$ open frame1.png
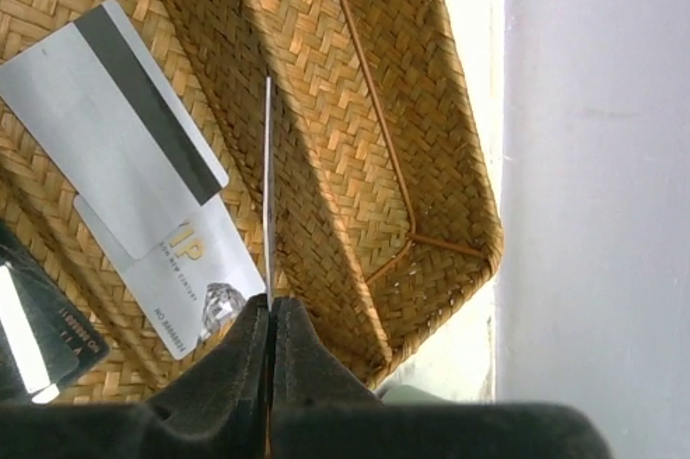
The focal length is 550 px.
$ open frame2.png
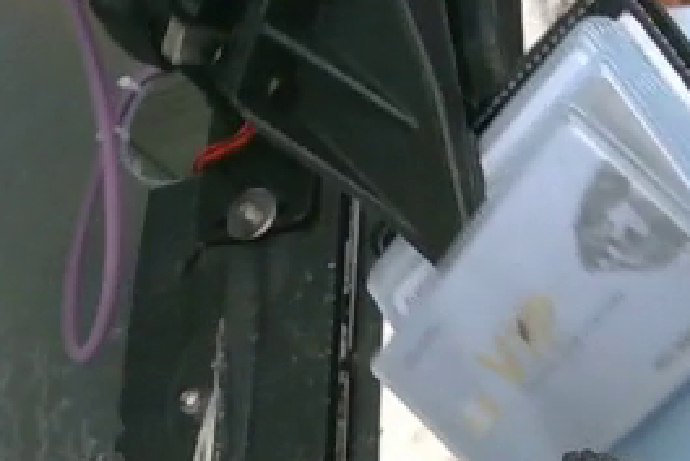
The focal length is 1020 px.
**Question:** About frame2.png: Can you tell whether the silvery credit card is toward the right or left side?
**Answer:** right

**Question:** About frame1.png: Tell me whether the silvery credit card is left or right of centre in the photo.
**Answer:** left

